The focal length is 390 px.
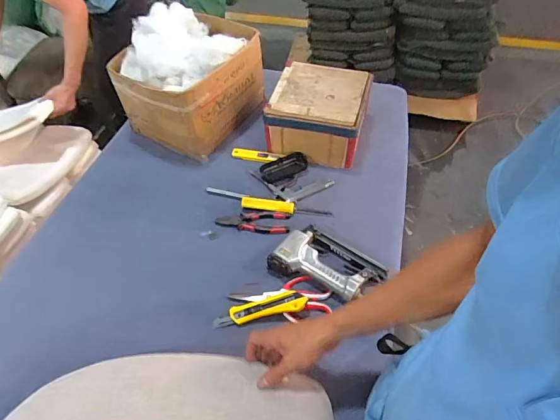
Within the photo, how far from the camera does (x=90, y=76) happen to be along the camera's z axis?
1.862m

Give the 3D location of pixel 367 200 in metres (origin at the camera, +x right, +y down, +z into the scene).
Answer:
(0.191, -0.021, 0.846)

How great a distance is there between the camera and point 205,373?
1.867 feet

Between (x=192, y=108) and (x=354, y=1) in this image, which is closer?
(x=192, y=108)

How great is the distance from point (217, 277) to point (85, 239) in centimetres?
28.9

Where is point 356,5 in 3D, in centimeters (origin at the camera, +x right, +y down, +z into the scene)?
(36.4, -97.0, 185.3)

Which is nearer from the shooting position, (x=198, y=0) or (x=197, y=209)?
(x=197, y=209)

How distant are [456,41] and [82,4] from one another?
5.269 ft

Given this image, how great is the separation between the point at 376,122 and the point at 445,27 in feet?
3.508

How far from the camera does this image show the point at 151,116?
921mm

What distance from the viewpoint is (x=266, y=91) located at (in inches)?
43.04

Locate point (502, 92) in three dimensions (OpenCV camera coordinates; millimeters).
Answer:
(1204, -635, 2104)

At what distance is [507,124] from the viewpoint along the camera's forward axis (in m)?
2.109

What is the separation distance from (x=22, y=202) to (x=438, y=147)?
6.132ft

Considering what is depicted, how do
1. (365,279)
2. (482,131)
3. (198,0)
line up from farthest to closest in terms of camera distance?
(198,0) > (482,131) > (365,279)

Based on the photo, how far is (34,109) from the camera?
1424 millimetres

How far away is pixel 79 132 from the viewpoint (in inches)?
65.90

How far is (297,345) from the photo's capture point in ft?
1.722

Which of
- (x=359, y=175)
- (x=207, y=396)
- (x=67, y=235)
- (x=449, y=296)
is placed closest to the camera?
(x=449, y=296)

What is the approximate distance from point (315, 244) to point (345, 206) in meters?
0.120

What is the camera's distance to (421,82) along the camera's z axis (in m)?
1.999

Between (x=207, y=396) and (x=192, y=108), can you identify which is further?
(x=192, y=108)

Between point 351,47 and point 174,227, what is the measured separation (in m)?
1.547
